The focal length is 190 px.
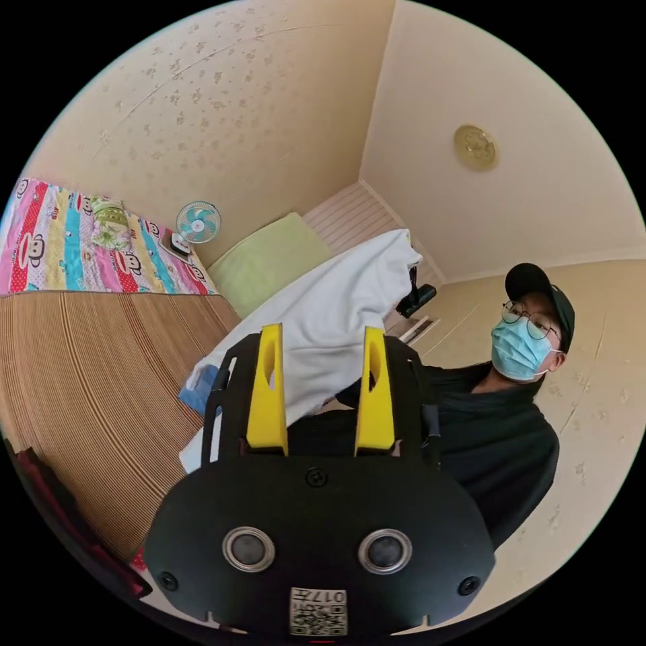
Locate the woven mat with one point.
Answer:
[87, 377]

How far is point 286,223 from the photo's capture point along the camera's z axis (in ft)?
7.441

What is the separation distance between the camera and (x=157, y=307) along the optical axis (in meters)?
0.774

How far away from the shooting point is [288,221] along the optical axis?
2.272 meters

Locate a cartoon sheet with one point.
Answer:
(60,242)

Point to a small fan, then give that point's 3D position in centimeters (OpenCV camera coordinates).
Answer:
[197,224], at (-104.7, -84.2, 117.0)

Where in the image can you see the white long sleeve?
(336, 309)
